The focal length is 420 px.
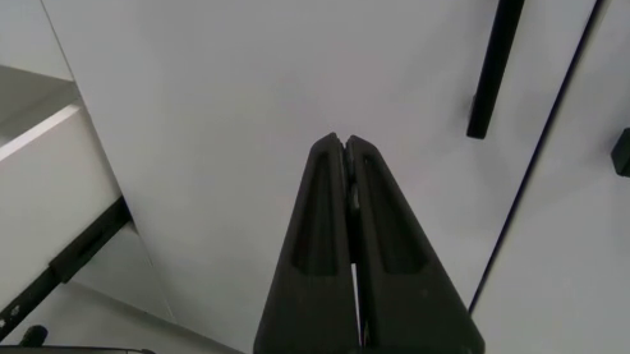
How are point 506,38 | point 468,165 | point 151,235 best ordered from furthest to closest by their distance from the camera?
1. point 151,235
2. point 468,165
3. point 506,38

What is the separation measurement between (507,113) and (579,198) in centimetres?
7.5

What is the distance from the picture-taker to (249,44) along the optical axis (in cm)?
28.8

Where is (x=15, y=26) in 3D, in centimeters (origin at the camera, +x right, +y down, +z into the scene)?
(-26.3, -13.3, 36.3)

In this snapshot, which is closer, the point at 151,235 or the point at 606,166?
the point at 606,166

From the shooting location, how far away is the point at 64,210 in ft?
1.420

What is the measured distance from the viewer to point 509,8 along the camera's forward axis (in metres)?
0.186

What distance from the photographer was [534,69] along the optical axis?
8.71 inches

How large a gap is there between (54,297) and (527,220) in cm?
86.4

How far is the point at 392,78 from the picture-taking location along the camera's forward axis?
0.852ft

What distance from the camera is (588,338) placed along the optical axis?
33.9cm

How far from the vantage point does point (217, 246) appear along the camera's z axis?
18.80 inches

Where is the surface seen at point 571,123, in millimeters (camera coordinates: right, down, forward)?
(143, -30, 230)

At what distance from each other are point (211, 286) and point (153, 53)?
32.7cm

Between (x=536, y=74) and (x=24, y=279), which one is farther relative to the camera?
(x=24, y=279)

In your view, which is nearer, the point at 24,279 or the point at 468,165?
the point at 468,165

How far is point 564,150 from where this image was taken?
0.243 metres

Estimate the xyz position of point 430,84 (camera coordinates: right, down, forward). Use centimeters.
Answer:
(7.0, -5.6, 25.3)

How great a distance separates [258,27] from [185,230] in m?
0.281

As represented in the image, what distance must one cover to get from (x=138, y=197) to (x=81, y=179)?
61mm

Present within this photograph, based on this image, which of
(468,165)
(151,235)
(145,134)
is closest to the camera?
(468,165)

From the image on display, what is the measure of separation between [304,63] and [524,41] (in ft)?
0.439

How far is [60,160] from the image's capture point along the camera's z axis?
410 mm
